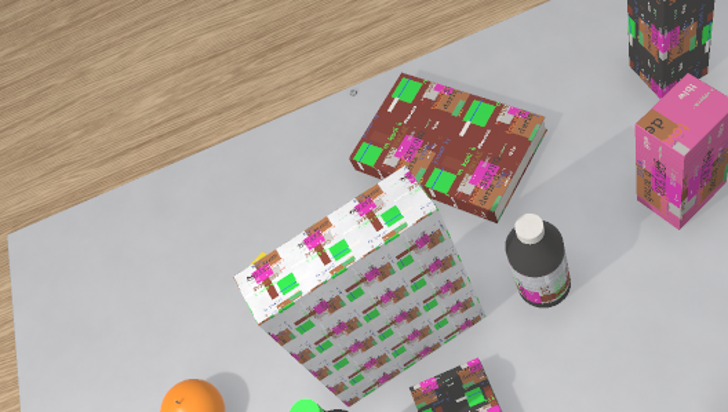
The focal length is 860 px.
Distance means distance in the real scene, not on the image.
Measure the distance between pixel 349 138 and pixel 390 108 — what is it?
0.08 meters

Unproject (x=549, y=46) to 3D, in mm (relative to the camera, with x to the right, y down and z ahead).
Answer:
(259, -224, 1197)

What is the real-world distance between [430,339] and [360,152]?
0.953ft

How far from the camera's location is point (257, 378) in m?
1.08

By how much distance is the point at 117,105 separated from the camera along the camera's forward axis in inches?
89.79

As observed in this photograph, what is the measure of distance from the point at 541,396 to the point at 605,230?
0.22 m

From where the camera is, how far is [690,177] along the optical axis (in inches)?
36.43

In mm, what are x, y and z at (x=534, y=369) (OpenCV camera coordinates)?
(196, 189, 990)

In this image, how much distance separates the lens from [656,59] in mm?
1048

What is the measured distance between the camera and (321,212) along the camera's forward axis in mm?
1173

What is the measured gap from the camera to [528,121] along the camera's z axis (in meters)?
1.11

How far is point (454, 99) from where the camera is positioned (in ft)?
3.81

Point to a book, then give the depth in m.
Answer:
(451,145), 1.128 m

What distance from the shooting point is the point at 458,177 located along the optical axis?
1.10 m
